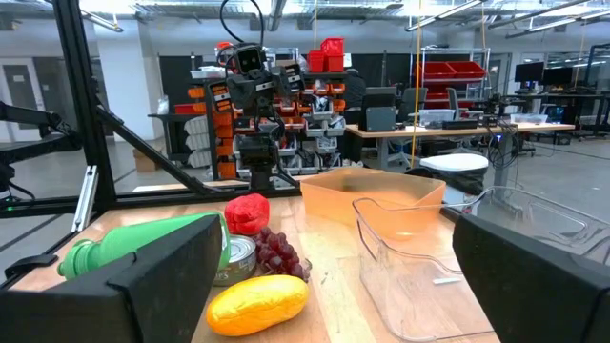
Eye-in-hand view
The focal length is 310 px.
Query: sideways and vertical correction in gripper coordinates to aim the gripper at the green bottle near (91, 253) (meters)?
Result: 0.254 left, 0.151 down
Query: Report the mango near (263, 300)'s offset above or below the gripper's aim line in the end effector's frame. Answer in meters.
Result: 0.186 down
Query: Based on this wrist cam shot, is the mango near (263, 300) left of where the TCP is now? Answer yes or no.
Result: Yes.
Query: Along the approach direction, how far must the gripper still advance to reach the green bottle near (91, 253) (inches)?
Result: 7.7
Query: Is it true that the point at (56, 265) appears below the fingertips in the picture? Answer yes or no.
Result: Yes.
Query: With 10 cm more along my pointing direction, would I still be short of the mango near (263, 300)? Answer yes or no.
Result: Yes.
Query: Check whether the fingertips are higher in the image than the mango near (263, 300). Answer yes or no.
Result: Yes.
